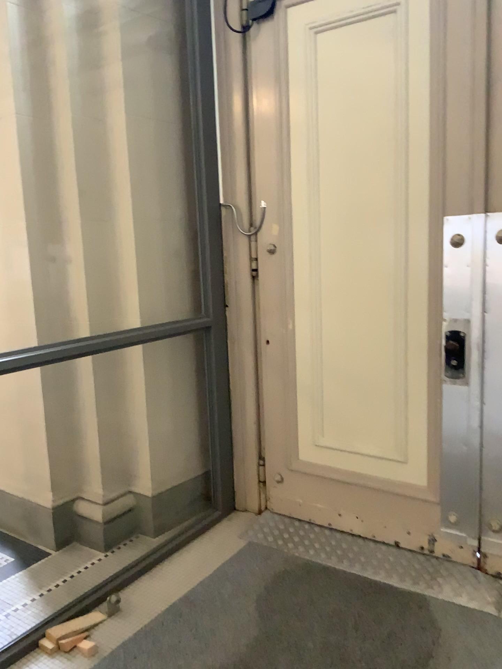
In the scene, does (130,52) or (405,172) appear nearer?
(405,172)

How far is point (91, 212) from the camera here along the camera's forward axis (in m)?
2.89

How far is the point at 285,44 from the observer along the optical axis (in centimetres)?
274

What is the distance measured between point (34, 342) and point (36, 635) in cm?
138

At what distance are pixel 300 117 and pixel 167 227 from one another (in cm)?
90

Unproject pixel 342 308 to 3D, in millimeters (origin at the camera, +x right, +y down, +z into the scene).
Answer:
(450, -120, 2779)

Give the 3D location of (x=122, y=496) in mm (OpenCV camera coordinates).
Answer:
(-700, 890, 3031)

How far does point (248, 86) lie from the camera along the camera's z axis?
2.88 metres

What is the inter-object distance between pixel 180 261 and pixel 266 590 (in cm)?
175

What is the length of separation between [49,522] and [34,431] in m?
0.49

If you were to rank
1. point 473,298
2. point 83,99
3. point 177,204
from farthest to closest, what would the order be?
1. point 177,204
2. point 83,99
3. point 473,298

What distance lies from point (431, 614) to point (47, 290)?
234 cm

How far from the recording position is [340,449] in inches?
114

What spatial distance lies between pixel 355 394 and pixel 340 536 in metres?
0.75

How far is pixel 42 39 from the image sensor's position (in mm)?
2752

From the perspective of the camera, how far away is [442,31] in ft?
7.60

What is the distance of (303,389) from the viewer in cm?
294

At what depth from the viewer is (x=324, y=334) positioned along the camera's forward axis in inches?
112

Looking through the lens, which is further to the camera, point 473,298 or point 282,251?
point 282,251

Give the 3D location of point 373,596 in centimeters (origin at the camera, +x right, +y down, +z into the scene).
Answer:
(53, 114, 242)

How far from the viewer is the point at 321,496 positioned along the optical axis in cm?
298

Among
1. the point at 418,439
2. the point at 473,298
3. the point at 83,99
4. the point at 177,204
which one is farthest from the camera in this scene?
the point at 177,204

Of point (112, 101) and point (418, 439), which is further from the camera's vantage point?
point (112, 101)
